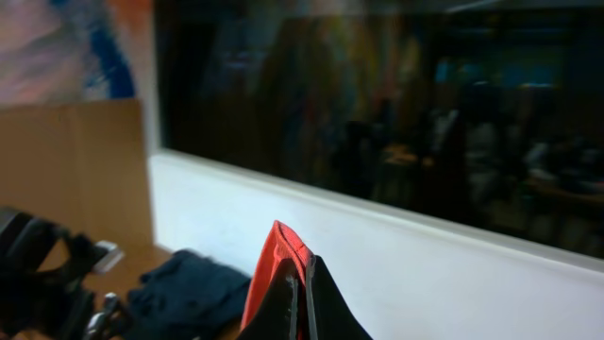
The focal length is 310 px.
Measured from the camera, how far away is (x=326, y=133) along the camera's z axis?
798mm

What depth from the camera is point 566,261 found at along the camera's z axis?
557mm

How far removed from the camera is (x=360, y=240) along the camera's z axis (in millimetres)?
749

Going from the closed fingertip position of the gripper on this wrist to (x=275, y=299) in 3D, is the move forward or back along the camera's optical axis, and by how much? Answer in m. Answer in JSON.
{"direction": "back", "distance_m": 0.025}

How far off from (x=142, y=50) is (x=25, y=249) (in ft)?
2.779

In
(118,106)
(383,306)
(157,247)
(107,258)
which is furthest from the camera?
(157,247)

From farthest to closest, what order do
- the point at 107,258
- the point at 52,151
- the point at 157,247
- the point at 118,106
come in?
the point at 157,247, the point at 118,106, the point at 52,151, the point at 107,258

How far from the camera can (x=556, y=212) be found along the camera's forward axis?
0.613 m

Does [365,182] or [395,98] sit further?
[365,182]

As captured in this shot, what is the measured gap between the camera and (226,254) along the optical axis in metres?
1.003

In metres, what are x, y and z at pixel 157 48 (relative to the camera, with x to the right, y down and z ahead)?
(-0.482, -0.407, 1.033)

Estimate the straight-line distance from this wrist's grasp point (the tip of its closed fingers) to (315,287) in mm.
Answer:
24

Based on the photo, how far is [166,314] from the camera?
2.423ft

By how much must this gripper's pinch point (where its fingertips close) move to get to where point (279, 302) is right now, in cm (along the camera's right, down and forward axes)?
(-0.4, -0.5, -2.6)

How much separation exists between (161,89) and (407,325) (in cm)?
103.6

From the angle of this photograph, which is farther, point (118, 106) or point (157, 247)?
point (157, 247)

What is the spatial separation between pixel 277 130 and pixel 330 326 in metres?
0.819

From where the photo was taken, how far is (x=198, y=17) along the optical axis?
92.6 cm

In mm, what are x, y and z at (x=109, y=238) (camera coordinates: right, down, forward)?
(-643, 236, 1028)

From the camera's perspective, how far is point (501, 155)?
0.643 m

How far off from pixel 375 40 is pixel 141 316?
891 millimetres

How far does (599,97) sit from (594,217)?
22.7cm

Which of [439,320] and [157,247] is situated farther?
[157,247]

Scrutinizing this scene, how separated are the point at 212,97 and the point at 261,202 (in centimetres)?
36.5

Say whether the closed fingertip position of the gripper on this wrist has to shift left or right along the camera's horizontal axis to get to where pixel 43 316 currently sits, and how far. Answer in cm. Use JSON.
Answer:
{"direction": "left", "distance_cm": 31.6}

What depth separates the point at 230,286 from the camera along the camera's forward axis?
845mm

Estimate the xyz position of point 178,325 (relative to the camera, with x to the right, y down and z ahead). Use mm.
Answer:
(-290, 378, 733)
